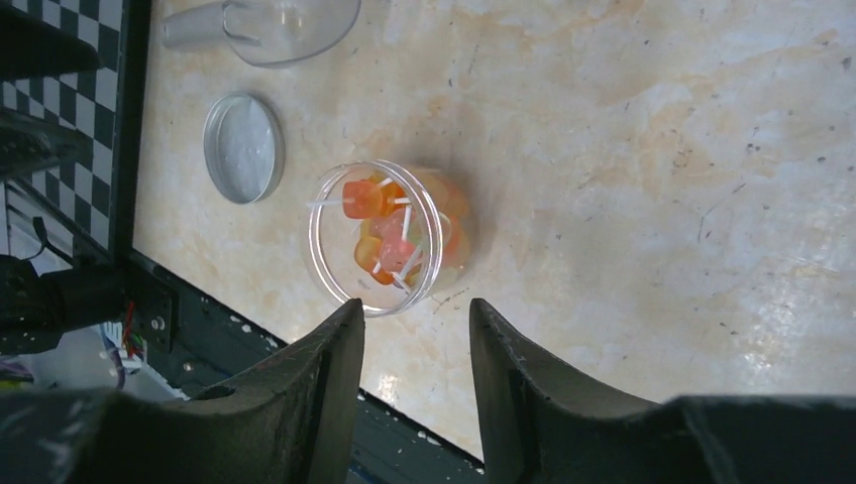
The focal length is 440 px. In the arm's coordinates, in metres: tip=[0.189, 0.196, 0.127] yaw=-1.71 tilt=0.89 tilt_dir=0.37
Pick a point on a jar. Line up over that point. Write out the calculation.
Jar: pixel (435, 234)
Where the gripper would land: (524, 260)
Gap right in the image ≈ -0.028 m
Gap up in the image ≈ 0.017 m
Image right, in the arm's axes = (cos(yaw), sin(yaw)) = (cos(-1.71), sin(-1.71)) = (-0.139, -0.990)
Image up, in the arm's axes = (-sin(yaw), cos(yaw)) = (0.990, -0.139)
Move = gap right * image right + gap up * image up = -0.028 * (-0.139, -0.990) + 0.017 * (0.990, -0.139) = (0.021, 0.025) m
Target = tip + move = (0.189, 0.196) + (0.021, 0.025) = (0.210, 0.221) m
Distance to move = sqrt(0.021^2 + 0.025^2) = 0.033 m
Lined up before the move (within 0.02 m)? 0.033 >= 0.02, so no
